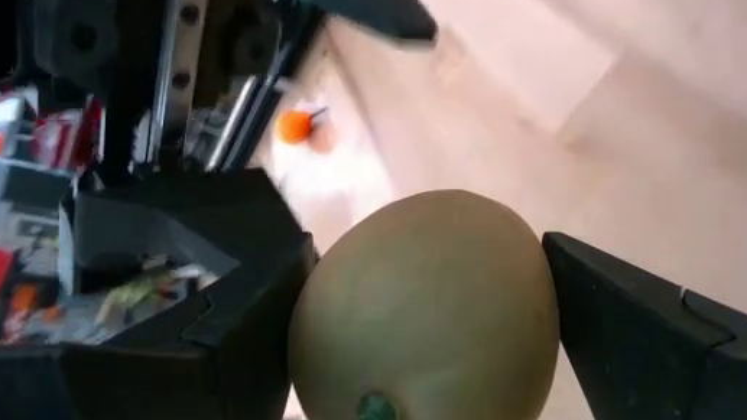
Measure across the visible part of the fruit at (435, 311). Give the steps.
Actual size ≈ 4.7 cm
Edge pixels: (295, 311), (555, 311)
Apparent size = 555 - 295 = 260 px
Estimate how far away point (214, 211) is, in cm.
12.9
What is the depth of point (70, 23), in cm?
12.3
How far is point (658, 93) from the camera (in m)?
0.167
